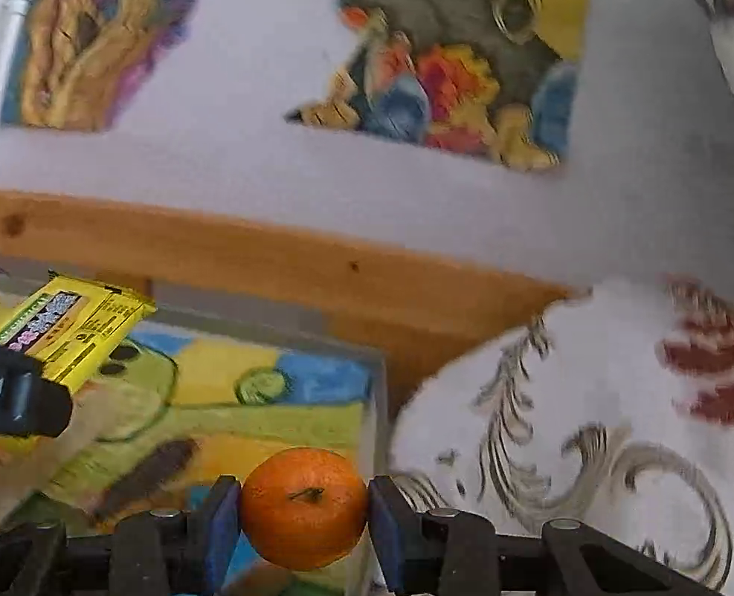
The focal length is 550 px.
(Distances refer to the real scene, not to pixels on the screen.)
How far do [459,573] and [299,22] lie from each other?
474mm

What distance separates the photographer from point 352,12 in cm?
44.6

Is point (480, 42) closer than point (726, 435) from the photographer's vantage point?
No

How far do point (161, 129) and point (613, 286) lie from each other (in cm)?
38.8

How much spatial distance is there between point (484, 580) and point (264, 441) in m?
0.273

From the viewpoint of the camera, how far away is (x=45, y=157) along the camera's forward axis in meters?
0.459

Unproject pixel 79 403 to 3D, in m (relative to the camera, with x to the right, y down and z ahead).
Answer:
(-0.184, 0.065, 0.317)

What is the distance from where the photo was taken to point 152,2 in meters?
0.441

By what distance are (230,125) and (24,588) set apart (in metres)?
0.451

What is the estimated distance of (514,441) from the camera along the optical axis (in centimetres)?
26.4

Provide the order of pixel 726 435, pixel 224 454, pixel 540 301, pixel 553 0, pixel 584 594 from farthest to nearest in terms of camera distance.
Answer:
pixel 553 0
pixel 540 301
pixel 224 454
pixel 726 435
pixel 584 594

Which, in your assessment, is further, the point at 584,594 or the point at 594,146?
the point at 594,146

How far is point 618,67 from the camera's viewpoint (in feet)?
1.473

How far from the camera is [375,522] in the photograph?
0.124m

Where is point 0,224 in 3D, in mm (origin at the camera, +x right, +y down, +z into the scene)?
(-310, -72, 400)

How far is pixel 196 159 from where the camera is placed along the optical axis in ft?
1.522

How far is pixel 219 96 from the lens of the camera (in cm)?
45.6

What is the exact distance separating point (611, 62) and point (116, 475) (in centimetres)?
51.4

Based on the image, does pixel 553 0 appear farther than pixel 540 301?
Yes

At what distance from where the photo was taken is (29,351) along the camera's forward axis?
0.179 metres

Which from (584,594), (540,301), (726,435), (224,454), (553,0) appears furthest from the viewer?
(553,0)

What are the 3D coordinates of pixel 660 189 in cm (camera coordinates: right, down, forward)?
(27.6, -10.6, 46.5)

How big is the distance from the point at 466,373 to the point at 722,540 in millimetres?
188
